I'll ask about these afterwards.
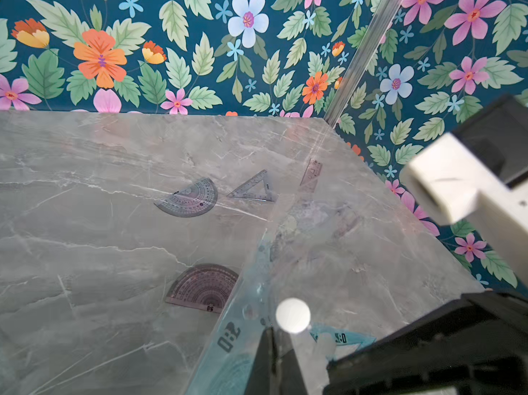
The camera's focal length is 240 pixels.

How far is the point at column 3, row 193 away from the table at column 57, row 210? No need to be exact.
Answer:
6 centimeters.
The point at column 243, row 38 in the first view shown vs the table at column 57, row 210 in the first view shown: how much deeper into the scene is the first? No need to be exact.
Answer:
19 centimeters.
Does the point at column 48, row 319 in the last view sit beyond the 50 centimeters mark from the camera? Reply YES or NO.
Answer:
NO.
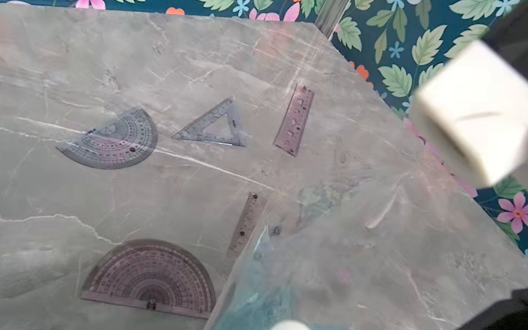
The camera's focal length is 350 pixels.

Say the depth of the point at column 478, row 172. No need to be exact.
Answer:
9 centimeters.
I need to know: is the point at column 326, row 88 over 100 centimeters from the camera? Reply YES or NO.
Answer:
NO.
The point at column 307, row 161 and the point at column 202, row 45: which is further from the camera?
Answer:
The point at column 202, row 45.
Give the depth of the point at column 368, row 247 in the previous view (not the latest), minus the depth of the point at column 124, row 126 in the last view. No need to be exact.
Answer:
6 centimeters.
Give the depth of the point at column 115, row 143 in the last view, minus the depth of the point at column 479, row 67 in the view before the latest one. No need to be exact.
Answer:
-12 centimeters.
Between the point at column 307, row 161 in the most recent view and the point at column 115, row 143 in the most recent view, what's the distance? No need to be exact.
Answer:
22 centimeters.
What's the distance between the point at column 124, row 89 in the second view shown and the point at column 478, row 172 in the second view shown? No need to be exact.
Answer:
39 centimeters.
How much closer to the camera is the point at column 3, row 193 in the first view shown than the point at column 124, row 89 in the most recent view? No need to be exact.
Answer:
10 centimeters.
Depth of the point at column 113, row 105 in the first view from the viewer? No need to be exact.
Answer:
47 centimeters.
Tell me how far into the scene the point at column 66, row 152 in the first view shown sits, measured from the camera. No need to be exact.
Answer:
37 centimeters.
